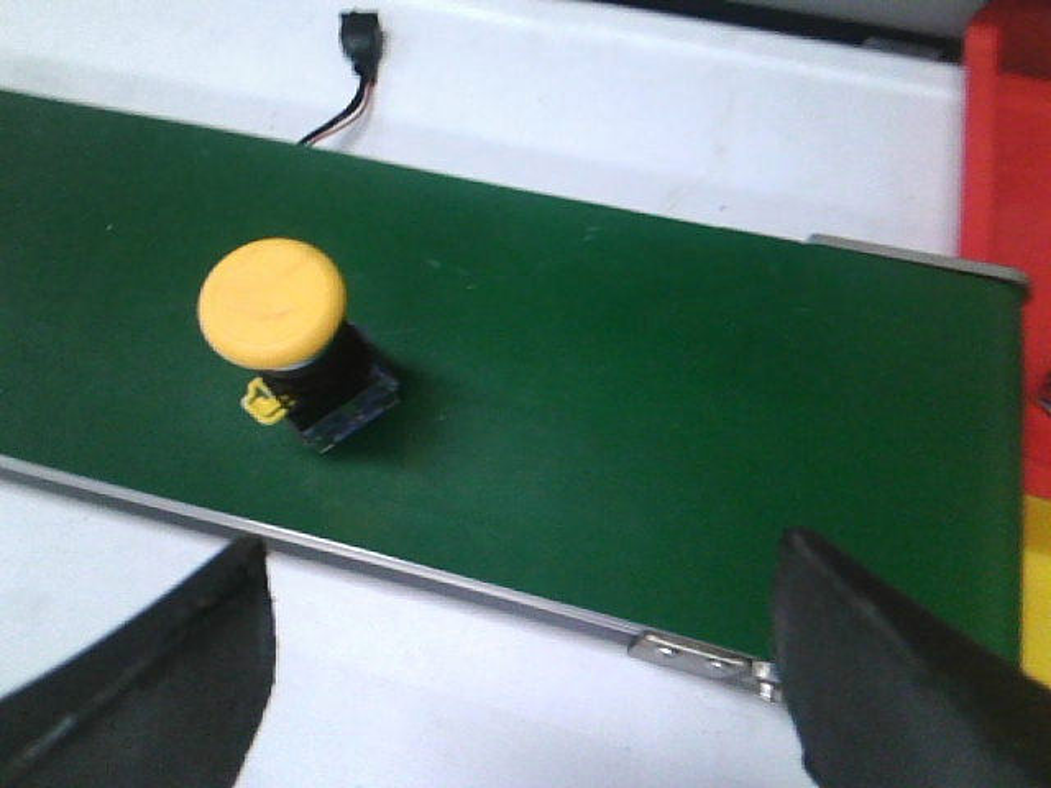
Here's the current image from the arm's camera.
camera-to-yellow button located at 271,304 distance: 208 millimeters
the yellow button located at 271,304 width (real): 37 millimeters
